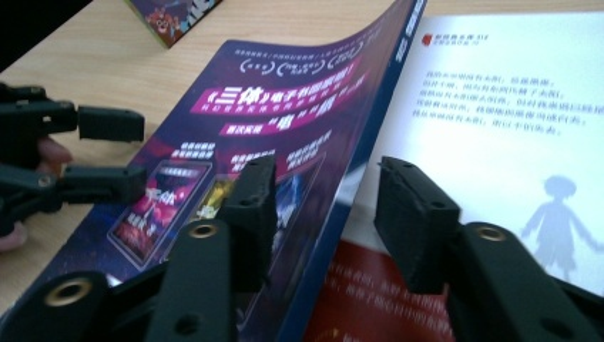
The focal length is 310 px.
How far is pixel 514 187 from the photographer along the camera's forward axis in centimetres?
10.6

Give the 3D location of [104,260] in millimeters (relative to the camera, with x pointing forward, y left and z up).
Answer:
(167, 107, -48)

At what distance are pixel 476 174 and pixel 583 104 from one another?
0.165 feet

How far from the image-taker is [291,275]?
8.6 centimetres

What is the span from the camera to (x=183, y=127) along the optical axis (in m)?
0.216

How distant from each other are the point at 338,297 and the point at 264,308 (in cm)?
2.7

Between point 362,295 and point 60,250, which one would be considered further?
point 60,250

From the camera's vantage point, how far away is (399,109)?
0.458 feet

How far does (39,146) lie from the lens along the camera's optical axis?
20.4cm

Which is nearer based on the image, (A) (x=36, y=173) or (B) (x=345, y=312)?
(B) (x=345, y=312)

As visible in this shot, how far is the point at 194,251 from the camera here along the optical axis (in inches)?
2.50

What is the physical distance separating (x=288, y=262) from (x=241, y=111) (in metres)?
0.138

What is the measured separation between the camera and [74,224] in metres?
0.207

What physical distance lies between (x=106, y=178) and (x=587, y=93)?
0.227m

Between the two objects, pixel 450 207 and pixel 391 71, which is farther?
pixel 391 71

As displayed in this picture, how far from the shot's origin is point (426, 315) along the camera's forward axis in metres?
0.091

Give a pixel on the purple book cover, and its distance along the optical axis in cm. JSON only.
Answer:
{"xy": [271, 136], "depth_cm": 18.2}

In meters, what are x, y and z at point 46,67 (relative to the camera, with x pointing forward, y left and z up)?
(0.370, 0.307, 0.124)
